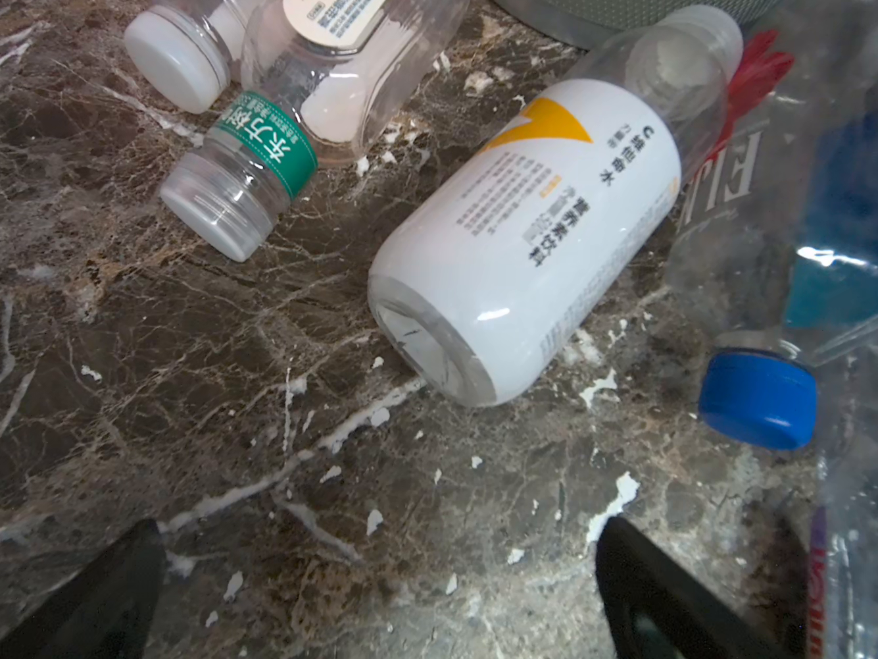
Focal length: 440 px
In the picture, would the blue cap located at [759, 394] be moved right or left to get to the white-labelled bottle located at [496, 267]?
Left
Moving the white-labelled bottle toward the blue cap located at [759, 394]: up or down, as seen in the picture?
Down
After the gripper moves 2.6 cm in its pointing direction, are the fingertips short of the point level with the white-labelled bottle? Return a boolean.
True
